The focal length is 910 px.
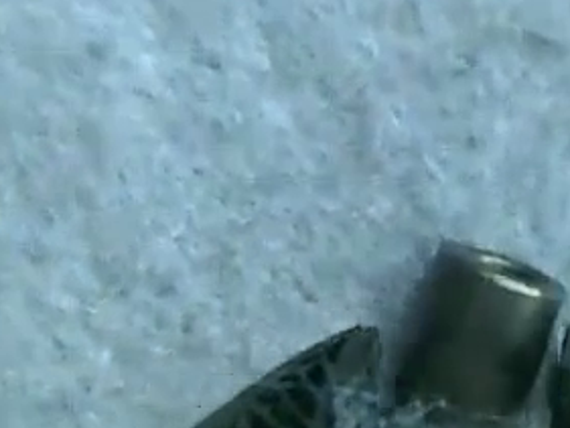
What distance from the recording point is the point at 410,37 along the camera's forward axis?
0.416ft

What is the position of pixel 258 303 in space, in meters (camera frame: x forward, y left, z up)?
(0.136, 0.004, -0.013)

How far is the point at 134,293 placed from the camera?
0.14 m

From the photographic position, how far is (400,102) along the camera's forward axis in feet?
0.42

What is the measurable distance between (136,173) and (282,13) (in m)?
0.03

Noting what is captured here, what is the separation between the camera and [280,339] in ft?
0.45

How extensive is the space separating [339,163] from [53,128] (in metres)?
0.04

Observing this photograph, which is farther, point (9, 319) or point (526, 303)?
point (9, 319)

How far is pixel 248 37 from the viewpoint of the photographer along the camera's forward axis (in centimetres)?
13.4

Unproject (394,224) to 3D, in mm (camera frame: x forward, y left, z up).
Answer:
(130, -15, -1)

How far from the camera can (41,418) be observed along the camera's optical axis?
14.7 cm

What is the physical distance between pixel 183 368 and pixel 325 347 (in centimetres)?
3.1

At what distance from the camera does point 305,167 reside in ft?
0.43

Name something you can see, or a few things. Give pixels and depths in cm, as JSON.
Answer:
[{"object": "black sleeve", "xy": [477, 325], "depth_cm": 10.9}]

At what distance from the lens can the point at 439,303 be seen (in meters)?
0.11

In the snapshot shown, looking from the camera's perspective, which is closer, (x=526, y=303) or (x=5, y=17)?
(x=526, y=303)
